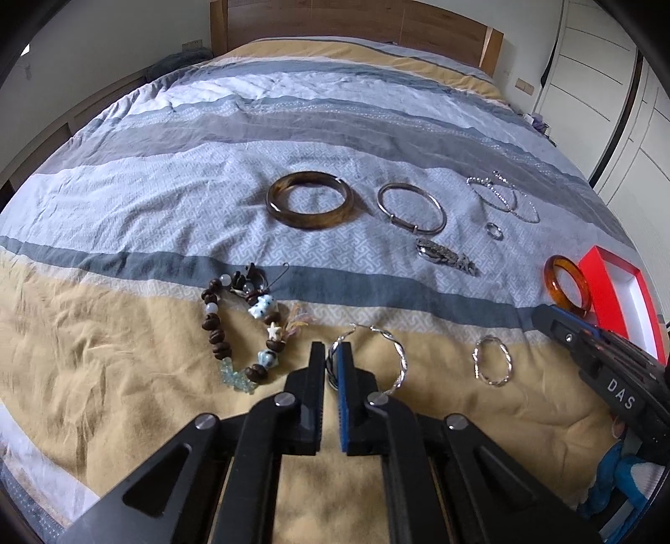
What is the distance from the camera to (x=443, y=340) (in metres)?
0.15

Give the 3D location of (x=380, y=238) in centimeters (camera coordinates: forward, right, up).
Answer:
(19.7, 3.8, 3.4)

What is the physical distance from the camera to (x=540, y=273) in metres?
0.20

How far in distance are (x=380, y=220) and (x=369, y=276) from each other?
0.07 m

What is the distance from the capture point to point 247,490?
0.04 metres

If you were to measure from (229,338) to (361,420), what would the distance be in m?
0.10

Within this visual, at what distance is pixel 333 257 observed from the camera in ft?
0.59

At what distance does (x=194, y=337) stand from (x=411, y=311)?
0.14 metres

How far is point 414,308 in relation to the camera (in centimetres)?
16.1

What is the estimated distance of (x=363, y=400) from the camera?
0.08 meters

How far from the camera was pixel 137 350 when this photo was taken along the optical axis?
0.13m

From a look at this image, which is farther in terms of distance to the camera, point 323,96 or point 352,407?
point 323,96

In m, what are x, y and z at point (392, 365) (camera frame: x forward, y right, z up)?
(0.139, 0.035, -0.048)

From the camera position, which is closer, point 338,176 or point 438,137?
point 338,176

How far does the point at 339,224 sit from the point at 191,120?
1.249ft

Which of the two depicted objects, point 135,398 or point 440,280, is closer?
point 135,398

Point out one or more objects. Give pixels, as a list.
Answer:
- thin silver bangle [411,206]
- beaded bracelet [218,330]
- box [616,288]
- brown bangle [310,200]
- twisted silver hoop [396,356]

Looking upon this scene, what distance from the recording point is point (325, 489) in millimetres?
95
